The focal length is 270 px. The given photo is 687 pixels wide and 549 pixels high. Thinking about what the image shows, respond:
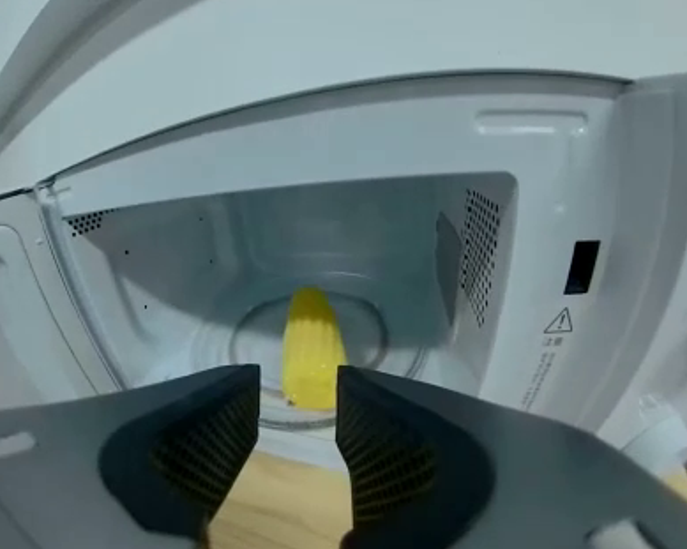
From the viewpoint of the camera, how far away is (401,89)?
0.246 ft

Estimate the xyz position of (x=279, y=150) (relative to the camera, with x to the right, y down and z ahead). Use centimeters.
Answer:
(-2.3, -4.7, 9.1)

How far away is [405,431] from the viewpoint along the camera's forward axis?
0.070 m

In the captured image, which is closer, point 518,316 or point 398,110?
point 398,110

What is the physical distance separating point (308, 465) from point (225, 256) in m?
0.309

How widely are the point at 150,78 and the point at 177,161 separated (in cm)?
63.5

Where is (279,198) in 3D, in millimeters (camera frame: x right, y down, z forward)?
(-93, -113, 376)

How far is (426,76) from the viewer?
2.83 inches

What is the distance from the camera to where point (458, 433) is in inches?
2.43

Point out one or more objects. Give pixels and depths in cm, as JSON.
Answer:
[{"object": "corn", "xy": [313, 350], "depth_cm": 20.7}]

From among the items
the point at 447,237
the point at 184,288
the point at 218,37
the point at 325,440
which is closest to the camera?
the point at 325,440

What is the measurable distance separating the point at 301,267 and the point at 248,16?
48.8cm

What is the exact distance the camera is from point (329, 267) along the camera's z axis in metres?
0.405

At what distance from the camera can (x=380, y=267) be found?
0.385 metres

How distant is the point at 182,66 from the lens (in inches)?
15.82

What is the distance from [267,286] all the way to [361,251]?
0.148 metres

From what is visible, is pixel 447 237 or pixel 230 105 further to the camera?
pixel 447 237

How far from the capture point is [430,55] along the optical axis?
0.068m
